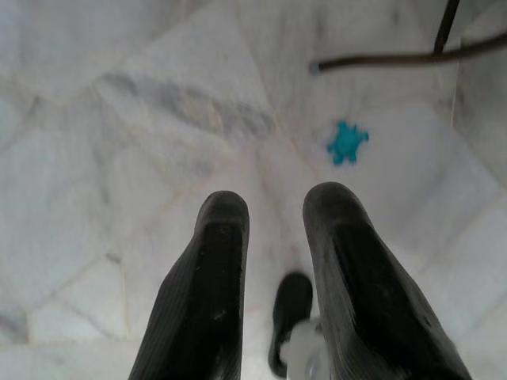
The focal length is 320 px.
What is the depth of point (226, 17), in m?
0.71
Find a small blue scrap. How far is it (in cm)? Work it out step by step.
Pixel: (344, 148)
Endpoints: (338, 164), (356, 124)
Apparent size = √((356 − 338)² + (164 − 124)²) = 44 px
True size ≈ 9.2 cm
Depth = focal length × true size ÷ apparent size = 320 × 9.2 ÷ 44 = 66.9 cm
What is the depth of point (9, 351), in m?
0.63
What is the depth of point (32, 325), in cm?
63.1
